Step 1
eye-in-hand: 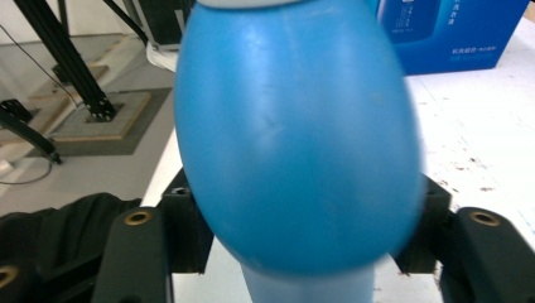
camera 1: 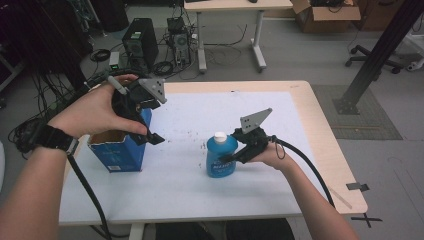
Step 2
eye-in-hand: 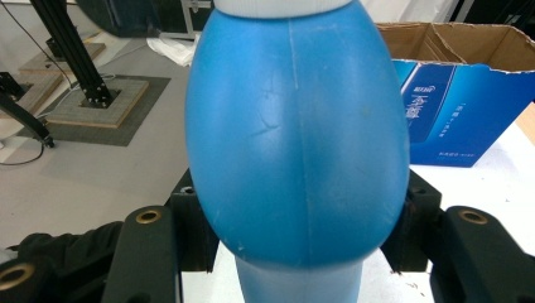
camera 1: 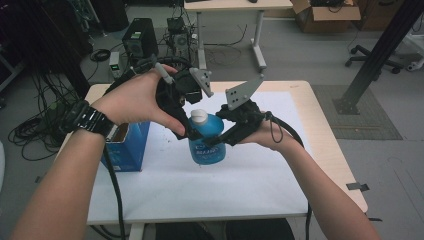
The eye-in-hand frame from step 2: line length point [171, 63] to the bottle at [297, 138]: 200.6cm
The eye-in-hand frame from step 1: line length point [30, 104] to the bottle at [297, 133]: 229.1cm
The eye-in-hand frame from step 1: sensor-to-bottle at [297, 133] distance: 5.0cm
